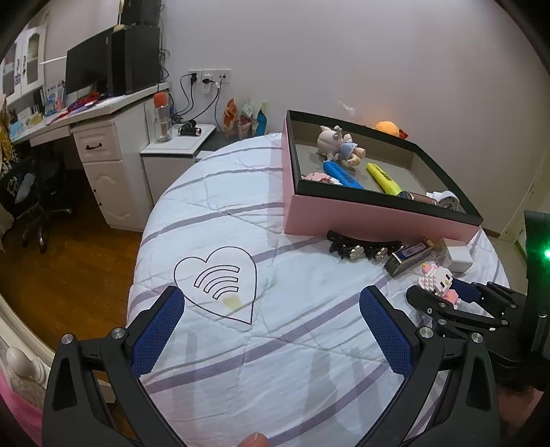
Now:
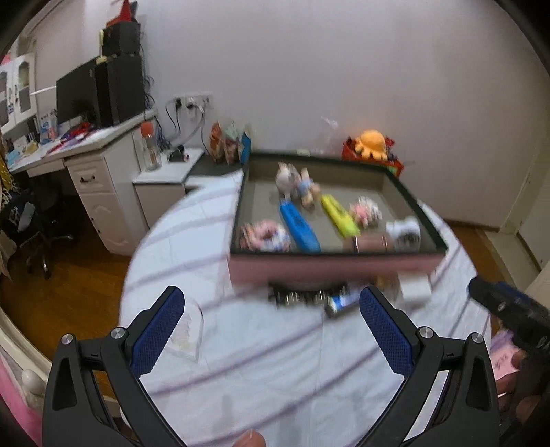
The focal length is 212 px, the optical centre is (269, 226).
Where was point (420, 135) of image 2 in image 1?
[432, 131]
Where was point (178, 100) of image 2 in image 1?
[193, 74]
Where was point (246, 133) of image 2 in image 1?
[262, 111]
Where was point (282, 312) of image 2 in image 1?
[346, 264]
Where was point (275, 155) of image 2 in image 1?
[314, 118]
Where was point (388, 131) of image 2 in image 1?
[401, 125]
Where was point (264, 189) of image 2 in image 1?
[303, 149]
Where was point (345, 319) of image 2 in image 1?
[405, 279]
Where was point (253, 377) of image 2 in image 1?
[327, 342]
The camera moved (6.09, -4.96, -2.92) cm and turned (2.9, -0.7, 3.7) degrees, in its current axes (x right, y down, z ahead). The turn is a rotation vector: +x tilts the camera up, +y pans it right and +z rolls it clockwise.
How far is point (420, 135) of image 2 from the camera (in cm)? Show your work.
In image 1: (432, 131)
Lens distortion: too large to triangulate
Depth ≈ 104.9 cm
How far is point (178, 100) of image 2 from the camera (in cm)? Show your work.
In image 1: (193, 74)
Lens distortion: too large to triangulate
Depth ≈ 98.5 cm
